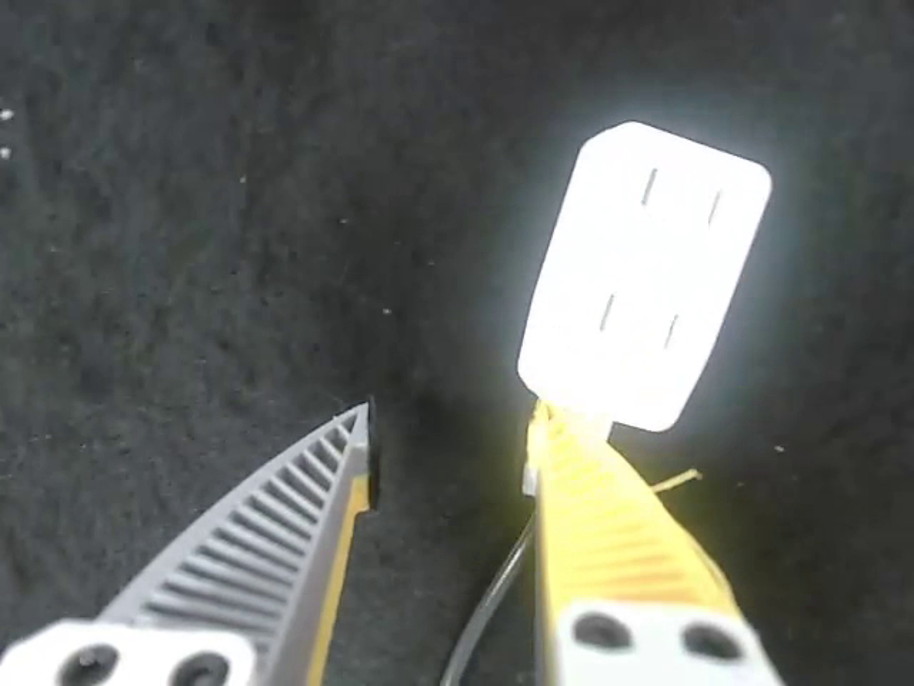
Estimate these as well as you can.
how long is the white outlet socket block at pixel column 661, row 207 actually, not in the image
Use cm.
Answer: 5.1
Give the depth of the white outlet socket block at pixel column 661, row 207 relative to the camera. Use cm.
Answer: 11.4
Planning a pinch grasp on the white outlet socket block at pixel column 661, row 207: how wide is it? Use cm.
Answer: 3.3
